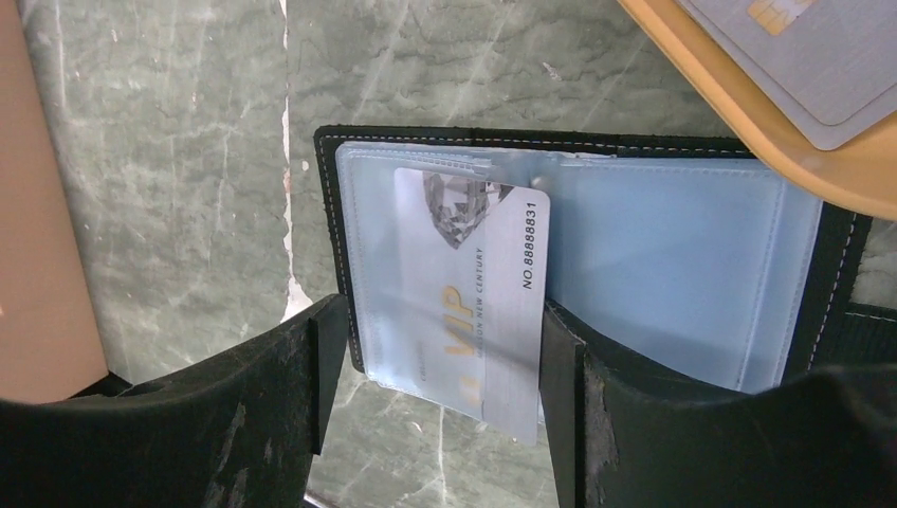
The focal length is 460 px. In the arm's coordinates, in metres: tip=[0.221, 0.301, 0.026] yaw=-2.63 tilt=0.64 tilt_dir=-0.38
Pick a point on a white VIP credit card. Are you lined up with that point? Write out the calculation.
White VIP credit card: pixel (472, 254)
Spot straight below the gripper: (451, 297)
Offset right in the image ≈ 0.008 m
Offset up in the image ≈ 0.018 m
Image right, in the arm's axes = (cos(yaw), sin(yaw)) = (cos(-2.63), sin(-2.63)) = (-0.872, -0.490)
Image up, in the arm's axes = (-sin(yaw), cos(yaw)) = (0.490, -0.872)
Move = offset right × image right + offset up × image up = 0.008 × (-0.872, -0.490) + 0.018 × (0.490, -0.872) = (0.002, -0.020) m
Goal = tip + move = (0.221, 0.301) + (0.002, -0.020) = (0.223, 0.281) m
Distance to move = √(0.002² + (-0.020)²) = 0.02010 m
Lined up (within 0.02 m)? 0.02010 ≥ 0.02, so no
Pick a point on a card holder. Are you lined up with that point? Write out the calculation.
Card holder: pixel (687, 256)
Spot straight below the gripper: (451, 297)
Offset right in the image ≈ 0.068 m
Offset up in the image ≈ 0.026 m
Image right, in the arm's axes = (cos(yaw), sin(yaw)) = (cos(-2.63), sin(-2.63)) = (-0.872, -0.490)
Image up, in the arm's axes = (-sin(yaw), cos(yaw)) = (0.490, -0.872)
Move = offset right × image right + offset up × image up = 0.068 × (-0.872, -0.490) + 0.026 × (0.490, -0.872) = (-0.047, -0.056) m
Goal = tip + move = (0.221, 0.301) + (-0.047, -0.056) = (0.174, 0.245) m
Distance to move = √((-0.047)² + (-0.056)²) = 0.073 m
Lined up (within 0.02 m)? 0.073 ≥ 0.02, so no
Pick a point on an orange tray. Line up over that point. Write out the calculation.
Orange tray: pixel (861, 182)
Spot straight below the gripper: (451, 297)
Offset right in the image ≈ 0.093 m
Offset up in the image ≈ 0.055 m
Image right, in the arm's axes = (cos(yaw), sin(yaw)) = (cos(-2.63), sin(-2.63)) = (-0.872, -0.490)
Image up, in the arm's axes = (-sin(yaw), cos(yaw)) = (0.490, -0.872)
Move = offset right × image right + offset up × image up = 0.093 × (-0.872, -0.490) + 0.055 × (0.490, -0.872) = (-0.054, -0.094) m
Goal = tip + move = (0.221, 0.301) + (-0.054, -0.094) = (0.167, 0.207) m
Distance to move = √((-0.054)² + (-0.094)²) = 0.108 m
Already lined up (within 0.02 m)? 0.108 ≥ 0.02, so no
